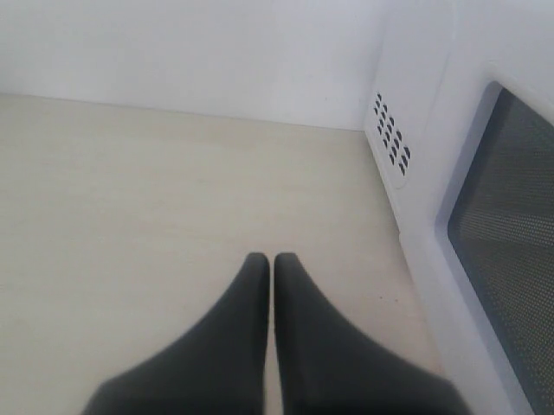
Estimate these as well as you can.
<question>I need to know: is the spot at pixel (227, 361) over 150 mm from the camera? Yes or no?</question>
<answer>no</answer>
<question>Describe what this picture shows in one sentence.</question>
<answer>Two dark gripper fingers reach over a bare, pale flat surface, with a white wall behind and a white structure with a dark panel on the right.</answer>
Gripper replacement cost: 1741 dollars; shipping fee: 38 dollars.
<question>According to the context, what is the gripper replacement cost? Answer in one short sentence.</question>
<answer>The gripper replacement cost is 1741 dollars.</answer>
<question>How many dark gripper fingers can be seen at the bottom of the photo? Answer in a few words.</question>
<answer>Two gripper fingers</answer>
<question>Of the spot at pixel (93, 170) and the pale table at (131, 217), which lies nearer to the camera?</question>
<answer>the pale table at (131, 217)</answer>
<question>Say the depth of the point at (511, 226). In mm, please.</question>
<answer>271 mm</answer>
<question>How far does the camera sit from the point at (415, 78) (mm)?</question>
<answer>441 mm</answer>
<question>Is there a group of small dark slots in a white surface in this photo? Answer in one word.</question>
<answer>Yes</answer>
